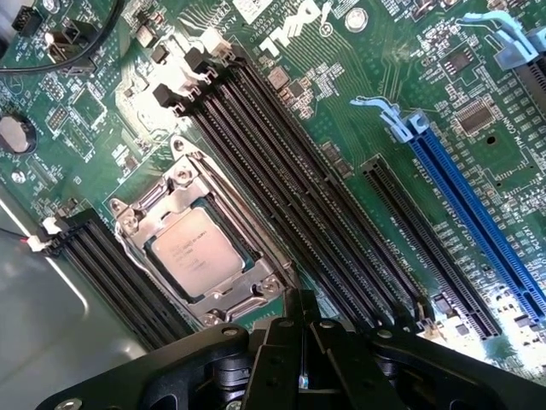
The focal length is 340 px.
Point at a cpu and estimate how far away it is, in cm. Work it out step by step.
Location: (198, 254)
Edges: (173, 224), (220, 283)
Span in the image = √((220 − 173)² + (283 − 224)²) = 75 px
True span ≈ 3.9 cm
Depth = focal length × true span ÷ span in the image = 340 × 3.9 ÷ 75 = 17.7 cm
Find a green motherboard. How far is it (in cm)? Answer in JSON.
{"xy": [358, 111], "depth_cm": 13.5}
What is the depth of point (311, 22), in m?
0.129
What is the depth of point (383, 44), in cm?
12.5
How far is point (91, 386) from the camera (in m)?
0.077
